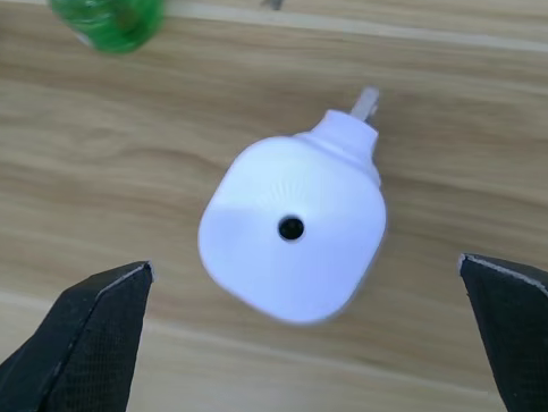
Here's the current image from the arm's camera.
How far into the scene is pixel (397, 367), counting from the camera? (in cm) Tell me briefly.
About 15.7 centimeters from the camera.
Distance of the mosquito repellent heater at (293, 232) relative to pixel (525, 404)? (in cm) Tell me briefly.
Best guess: 6.8 centimeters.
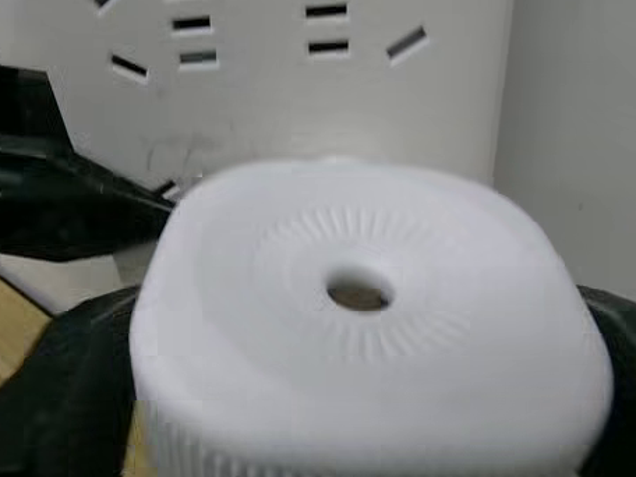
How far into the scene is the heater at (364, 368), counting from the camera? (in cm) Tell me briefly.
About 6.3 centimeters from the camera.
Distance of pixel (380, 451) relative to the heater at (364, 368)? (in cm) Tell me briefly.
Best guess: 0.9 centimeters.
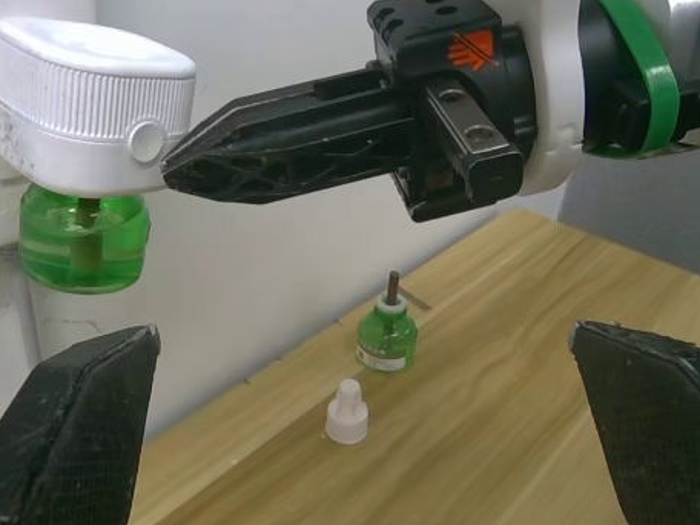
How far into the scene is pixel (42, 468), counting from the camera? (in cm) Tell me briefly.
About 5.9 centimeters from the camera.
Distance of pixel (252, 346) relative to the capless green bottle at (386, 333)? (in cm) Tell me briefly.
Best guess: 10.4 centimeters.
